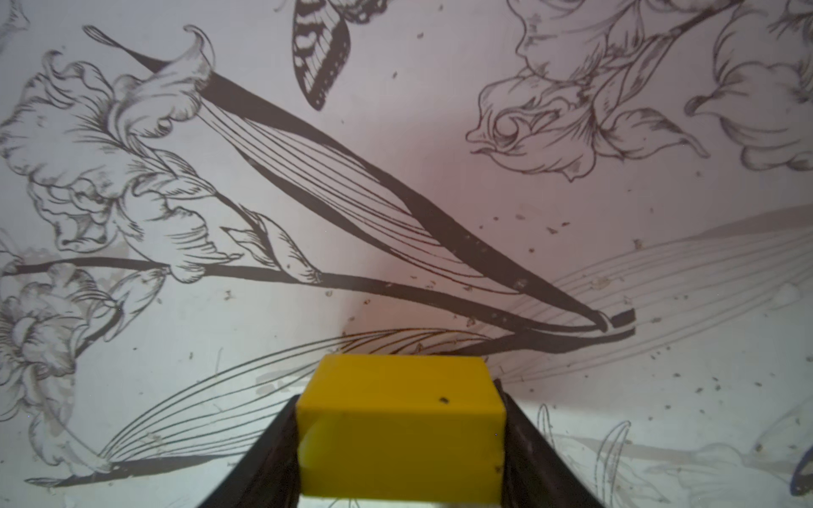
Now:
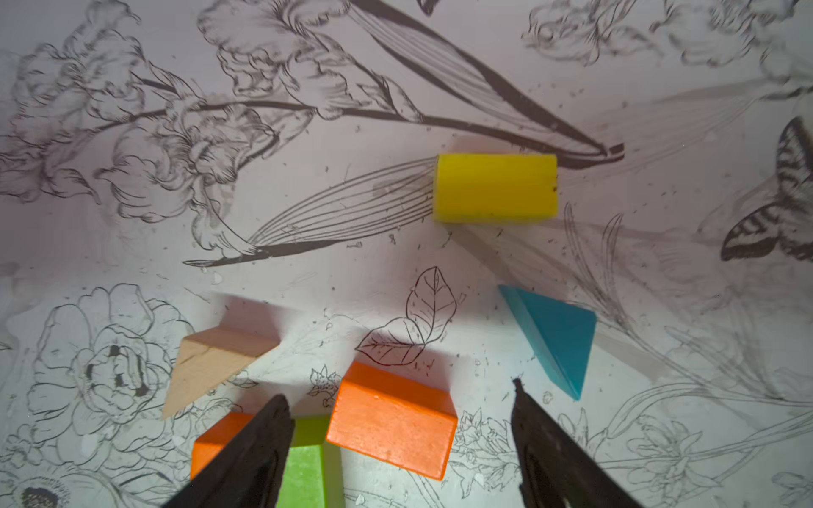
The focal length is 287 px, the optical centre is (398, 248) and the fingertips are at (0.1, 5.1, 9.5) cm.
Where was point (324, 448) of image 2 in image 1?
out of view
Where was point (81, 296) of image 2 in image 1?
out of view
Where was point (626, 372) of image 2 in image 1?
out of view
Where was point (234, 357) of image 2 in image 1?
out of view
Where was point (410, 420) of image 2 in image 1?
out of view
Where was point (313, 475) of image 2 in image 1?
out of view
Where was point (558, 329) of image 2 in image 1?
out of view
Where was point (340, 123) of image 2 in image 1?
[203, 287]
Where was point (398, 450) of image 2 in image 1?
out of view
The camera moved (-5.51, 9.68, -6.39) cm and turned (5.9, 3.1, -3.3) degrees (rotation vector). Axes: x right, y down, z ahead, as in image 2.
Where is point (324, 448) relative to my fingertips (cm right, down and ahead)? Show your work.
Match in image 1: out of view, so can't triangulate
Depth by eye ~ 14.4 cm
Right of the camera ~ -3.7 cm
Down from the camera ~ 9.4 cm
From the fingertips = (right, down, depth) - fingertips = (-3.7, 9.4, 14.4) - (0.1, 5.1, 9.5) = (-3.8, 4.3, 4.9) cm
Would the fingertips close on that exact spot? no
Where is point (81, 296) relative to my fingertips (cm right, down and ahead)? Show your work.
Match in image 1: out of view, so can't triangulate
Depth by eye ~ 18.0 cm
Right of the camera ~ -20.0 cm
Down from the camera ~ 2.8 cm
From the fingertips = (right, down, depth) - fingertips = (-20.0, 2.8, 18.0) - (0.1, 5.1, 9.5) = (-20.1, -2.3, 8.5) cm
Would the fingertips close on that exact spot? no
